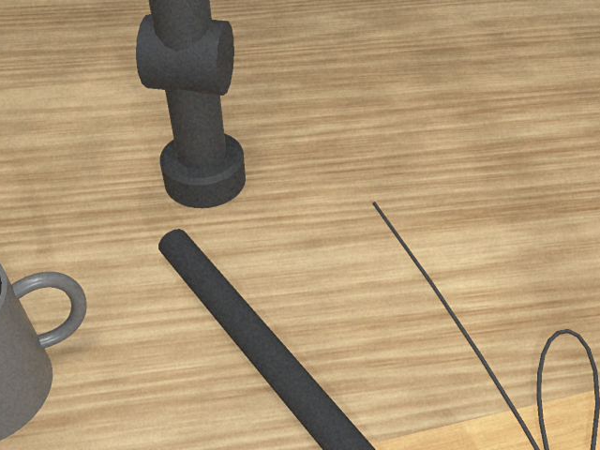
Check whether the distance from the camera to the spot at pixel x=165, y=325 is below 400 millimeters. Reply YES or NO.
NO

I need the depth offset of the spot at pixel x=200, y=201 relative to the spot at pixel x=365, y=448, please. Answer in a sentence.
Subtracting the depth of the spot at pixel x=365, y=448 from that of the spot at pixel x=200, y=201 gives 162 millimeters.

How much distance lies between the spot at pixel x=200, y=201 and the spot at pixel x=60, y=97, point to point? Answer in a sentence.
The 3D distance between the spot at pixel x=200, y=201 and the spot at pixel x=60, y=97 comes to 225 millimeters.

From where this photo was taken, how far away is the spot at pixel x=277, y=342? Answer in a sentence.
The distance between the lens and the spot at pixel x=277, y=342 is 454 millimeters.

For this image, determine the depth of the spot at pixel x=199, y=214. Answer in a sentence.
The depth of the spot at pixel x=199, y=214 is 570 millimeters.

Tell me which of the spot at pixel x=60, y=97 and the spot at pixel x=184, y=12 sits nearer to the lens. Answer in a sentence.
Depth-wise, of the spot at pixel x=60, y=97 and the spot at pixel x=184, y=12, the nearer is the spot at pixel x=184, y=12.

Give me the direct distance from the spot at pixel x=277, y=342 to the spot at pixel x=165, y=325. Answer in a sentence.
The segment joining the spot at pixel x=277, y=342 and the spot at pixel x=165, y=325 has a length of 92 millimeters.

